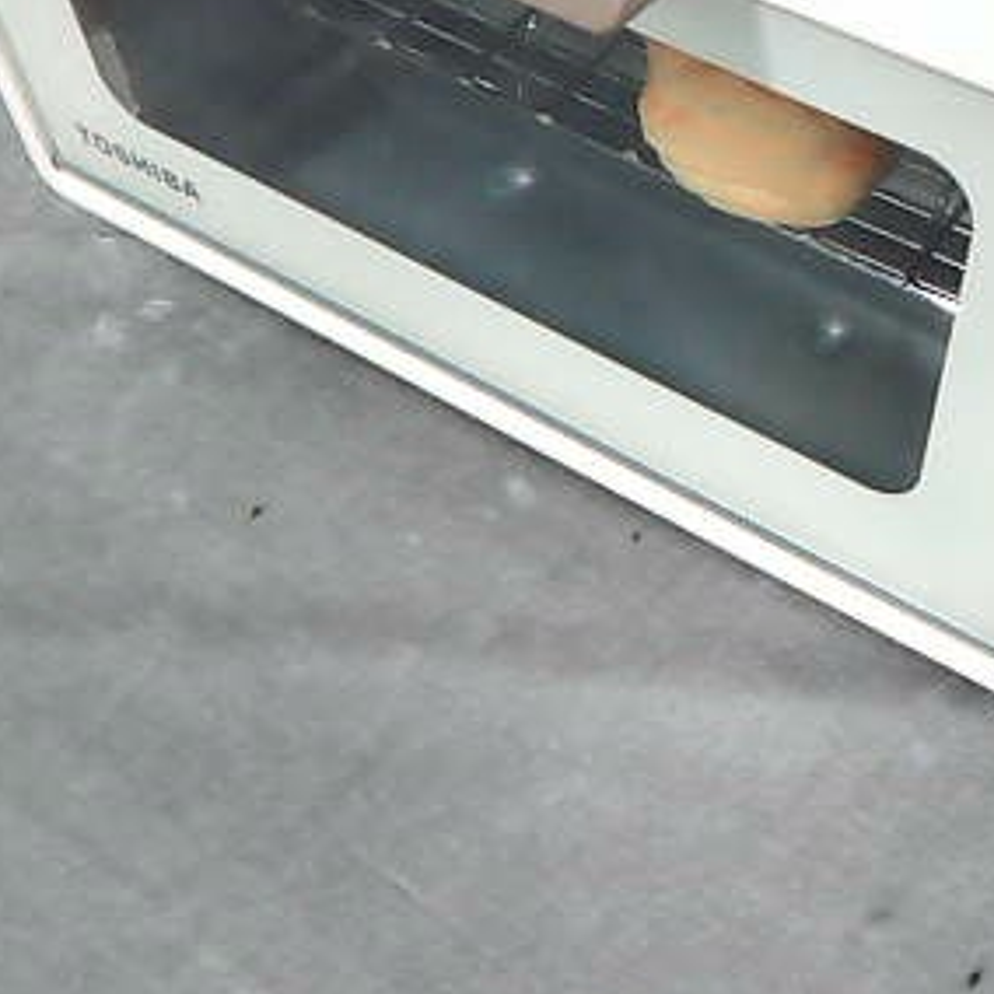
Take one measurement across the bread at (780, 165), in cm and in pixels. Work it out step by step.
True size ≈ 5.0 cm
Edge pixels: (639, 102), (863, 202)
Apparent size = √((863 - 639)² + (202 - 102)²) = 245 px
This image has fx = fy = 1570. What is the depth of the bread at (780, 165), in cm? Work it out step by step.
Distance from the camera = focal length · true size / apparent size = 1570 · 5.0 / 245 = 32.0 cm
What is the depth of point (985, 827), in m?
0.362
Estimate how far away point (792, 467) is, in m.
0.340
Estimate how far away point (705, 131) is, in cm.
32.0
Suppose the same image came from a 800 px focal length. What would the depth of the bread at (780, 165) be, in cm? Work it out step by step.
Distance from the camera = focal length · true size / apparent size = 800 · 5.0 / 245 = 16.3 cm
